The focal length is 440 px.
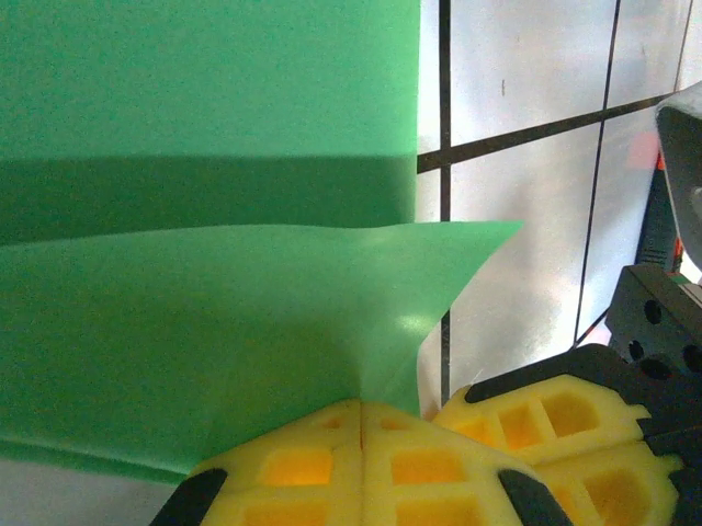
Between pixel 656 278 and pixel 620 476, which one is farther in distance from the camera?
pixel 656 278

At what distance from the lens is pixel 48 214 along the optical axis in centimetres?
4.9

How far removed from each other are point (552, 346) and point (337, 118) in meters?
0.146

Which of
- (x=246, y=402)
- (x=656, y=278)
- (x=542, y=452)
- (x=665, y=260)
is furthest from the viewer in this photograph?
(x=665, y=260)

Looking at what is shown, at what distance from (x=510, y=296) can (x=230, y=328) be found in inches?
3.94

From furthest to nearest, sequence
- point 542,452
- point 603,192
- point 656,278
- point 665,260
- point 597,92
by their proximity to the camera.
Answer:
point 665,260
point 603,192
point 597,92
point 656,278
point 542,452

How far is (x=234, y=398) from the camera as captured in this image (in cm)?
7.0

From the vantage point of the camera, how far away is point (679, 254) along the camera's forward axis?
0.233 m

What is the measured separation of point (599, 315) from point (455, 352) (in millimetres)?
134

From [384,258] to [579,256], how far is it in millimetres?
122

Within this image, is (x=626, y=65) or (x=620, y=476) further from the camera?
(x=626, y=65)

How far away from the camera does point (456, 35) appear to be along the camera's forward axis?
0.091 m

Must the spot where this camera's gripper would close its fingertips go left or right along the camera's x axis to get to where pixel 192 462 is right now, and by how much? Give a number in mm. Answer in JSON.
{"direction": "left", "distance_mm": 26}

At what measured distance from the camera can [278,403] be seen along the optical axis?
0.077 meters

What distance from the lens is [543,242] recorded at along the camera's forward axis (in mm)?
147

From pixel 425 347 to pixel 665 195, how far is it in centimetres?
19.5

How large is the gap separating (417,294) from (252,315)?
0.044 meters

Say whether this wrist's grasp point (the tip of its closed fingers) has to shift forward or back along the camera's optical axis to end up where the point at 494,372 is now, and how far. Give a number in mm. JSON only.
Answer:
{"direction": "forward", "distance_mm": 49}

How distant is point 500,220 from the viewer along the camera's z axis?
0.123 metres

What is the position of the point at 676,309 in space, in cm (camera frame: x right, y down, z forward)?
(8.2, 1.1, 10.7)

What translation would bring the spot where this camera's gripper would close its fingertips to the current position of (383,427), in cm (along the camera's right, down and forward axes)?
(0.5, -0.5, -1.6)

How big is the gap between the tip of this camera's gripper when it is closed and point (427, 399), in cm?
3.0

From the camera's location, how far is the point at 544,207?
141 mm

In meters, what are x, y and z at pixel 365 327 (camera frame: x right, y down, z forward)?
(0.003, 0.013, 0.089)

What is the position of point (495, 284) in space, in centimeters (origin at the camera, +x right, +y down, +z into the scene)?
(4.4, 0.6, 12.9)

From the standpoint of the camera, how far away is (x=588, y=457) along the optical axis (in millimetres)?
89

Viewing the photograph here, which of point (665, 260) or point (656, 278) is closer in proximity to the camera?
point (656, 278)
